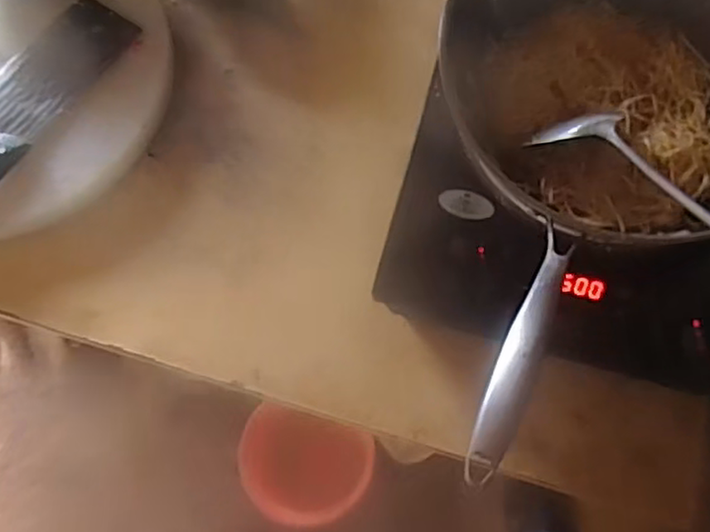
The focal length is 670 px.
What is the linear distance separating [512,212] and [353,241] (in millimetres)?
182

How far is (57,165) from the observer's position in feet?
2.23

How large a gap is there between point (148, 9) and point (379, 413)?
502mm

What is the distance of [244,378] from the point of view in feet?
2.15

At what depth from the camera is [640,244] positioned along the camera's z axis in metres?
0.55

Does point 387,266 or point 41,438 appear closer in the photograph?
point 387,266

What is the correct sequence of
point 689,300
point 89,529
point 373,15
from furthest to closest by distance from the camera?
1. point 89,529
2. point 373,15
3. point 689,300

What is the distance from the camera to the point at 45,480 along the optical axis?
1.39 metres

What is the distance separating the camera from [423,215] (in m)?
0.59

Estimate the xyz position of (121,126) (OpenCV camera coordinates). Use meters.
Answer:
(-0.244, -0.146, 0.701)

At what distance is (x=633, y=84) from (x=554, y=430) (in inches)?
13.38

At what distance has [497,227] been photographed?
1.927ft

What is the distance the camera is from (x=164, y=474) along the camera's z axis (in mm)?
1381

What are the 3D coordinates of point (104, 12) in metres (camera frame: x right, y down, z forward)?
(-0.270, -0.275, 0.723)

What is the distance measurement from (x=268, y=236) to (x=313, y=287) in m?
0.07

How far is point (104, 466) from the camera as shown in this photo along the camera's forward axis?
4.568 ft

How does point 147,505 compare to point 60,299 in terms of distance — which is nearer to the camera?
point 60,299

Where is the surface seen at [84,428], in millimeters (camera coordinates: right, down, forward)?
(-564, 339, 1411)

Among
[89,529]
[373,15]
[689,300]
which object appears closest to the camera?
[689,300]

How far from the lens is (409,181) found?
60.2 cm

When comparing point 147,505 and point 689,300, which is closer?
point 689,300

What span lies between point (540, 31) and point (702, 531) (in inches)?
47.25

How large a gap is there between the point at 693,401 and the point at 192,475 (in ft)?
3.44
